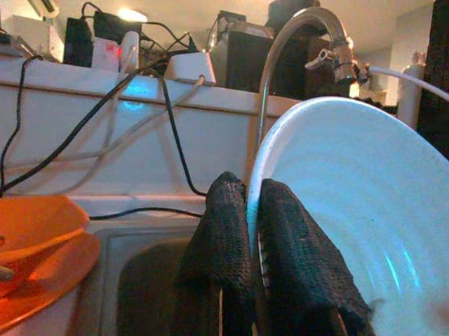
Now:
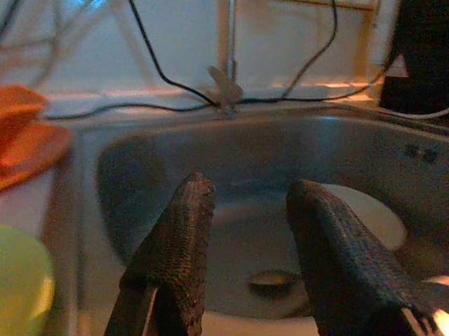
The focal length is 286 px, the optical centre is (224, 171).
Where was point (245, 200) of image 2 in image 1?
hidden
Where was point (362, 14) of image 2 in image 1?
hidden
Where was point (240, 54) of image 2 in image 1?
hidden
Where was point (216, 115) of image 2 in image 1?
hidden
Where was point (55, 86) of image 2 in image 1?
[93, 188]
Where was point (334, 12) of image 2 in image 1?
hidden
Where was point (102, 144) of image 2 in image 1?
[127, 254]
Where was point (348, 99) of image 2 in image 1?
hidden
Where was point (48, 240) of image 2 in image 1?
out of view
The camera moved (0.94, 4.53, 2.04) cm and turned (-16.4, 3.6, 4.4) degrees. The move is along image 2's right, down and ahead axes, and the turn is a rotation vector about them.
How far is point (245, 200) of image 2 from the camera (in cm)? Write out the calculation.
Same point in image 1: hidden, so can't triangulate
Estimated depth: about 54.9 cm
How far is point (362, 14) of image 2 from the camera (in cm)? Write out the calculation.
Same point in image 1: hidden, so can't triangulate
Estimated depth: about 62.8 cm
